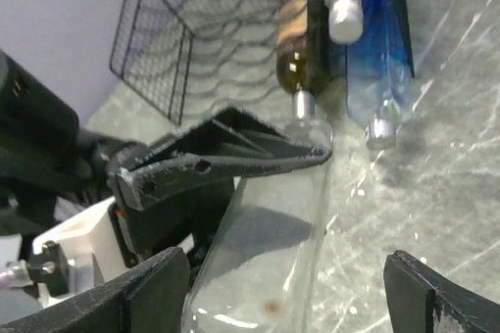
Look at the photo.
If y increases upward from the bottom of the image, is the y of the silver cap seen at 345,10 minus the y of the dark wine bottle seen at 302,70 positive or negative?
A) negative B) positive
B)

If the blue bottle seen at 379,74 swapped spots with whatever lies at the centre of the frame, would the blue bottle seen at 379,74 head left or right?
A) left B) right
A)

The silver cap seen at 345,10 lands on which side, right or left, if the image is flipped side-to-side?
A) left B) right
A)

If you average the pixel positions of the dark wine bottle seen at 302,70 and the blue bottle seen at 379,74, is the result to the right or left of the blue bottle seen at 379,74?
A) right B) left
B)

